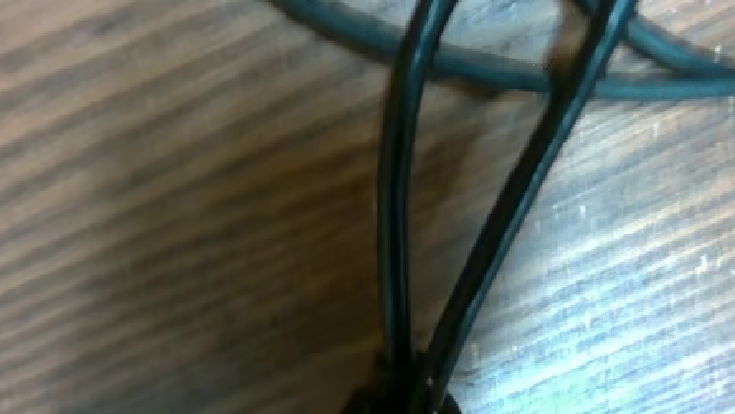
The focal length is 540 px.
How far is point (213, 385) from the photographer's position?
97 mm

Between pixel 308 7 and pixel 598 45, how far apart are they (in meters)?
0.044

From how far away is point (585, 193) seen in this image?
8.5 cm

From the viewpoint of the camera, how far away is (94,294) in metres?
0.095

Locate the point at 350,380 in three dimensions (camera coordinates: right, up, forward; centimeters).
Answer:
(-0.3, -3.1, 9.5)

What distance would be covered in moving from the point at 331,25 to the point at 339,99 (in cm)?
1.1

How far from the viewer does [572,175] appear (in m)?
0.085

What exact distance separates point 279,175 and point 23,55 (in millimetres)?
42

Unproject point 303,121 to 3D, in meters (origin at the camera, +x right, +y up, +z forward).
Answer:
(-0.010, 0.013, 0.086)

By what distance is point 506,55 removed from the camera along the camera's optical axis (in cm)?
8.2

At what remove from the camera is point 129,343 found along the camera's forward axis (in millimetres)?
96

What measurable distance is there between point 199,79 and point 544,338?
0.071 meters

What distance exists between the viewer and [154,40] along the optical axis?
0.085 m

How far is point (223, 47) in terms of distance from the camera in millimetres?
85

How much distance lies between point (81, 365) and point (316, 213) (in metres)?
0.051

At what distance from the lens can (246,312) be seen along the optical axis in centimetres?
9.4

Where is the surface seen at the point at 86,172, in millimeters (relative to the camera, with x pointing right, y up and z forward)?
(-45, 5, 90)
